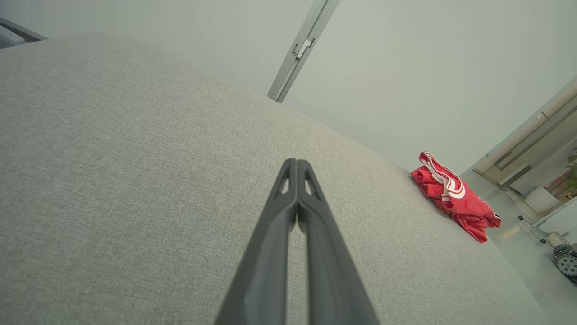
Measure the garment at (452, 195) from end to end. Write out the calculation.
Physical size ≈ 20.1 cm
Opposite edges: (420, 167), (487, 227)
Size in the image = sqrt((487 - 420)^2 + (227 - 167)^2) = 90 px
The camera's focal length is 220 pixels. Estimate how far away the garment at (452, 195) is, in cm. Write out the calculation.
Depth = focal length * physical size / size in the image = 220 * 20.1 / 90 = 49.1 cm
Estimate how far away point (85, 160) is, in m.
0.186
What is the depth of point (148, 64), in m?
0.348
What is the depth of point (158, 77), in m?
0.330
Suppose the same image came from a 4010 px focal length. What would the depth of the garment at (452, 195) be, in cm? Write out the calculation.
Depth = focal length * physical size / size in the image = 4010 * 20.1 / 90 = 895.6 cm
